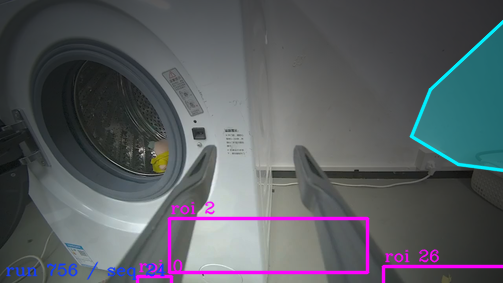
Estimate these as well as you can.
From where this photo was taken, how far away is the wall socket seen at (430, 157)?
79.1 cm
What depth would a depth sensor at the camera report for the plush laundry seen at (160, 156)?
58.7 cm
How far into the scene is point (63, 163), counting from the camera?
43.0 cm
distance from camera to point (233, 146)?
31.9 cm
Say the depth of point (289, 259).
60.9 cm
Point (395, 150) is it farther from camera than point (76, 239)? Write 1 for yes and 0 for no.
1
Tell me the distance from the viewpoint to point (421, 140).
78.7 cm
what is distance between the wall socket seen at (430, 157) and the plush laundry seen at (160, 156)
106.1 cm
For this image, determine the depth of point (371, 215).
71.5 cm
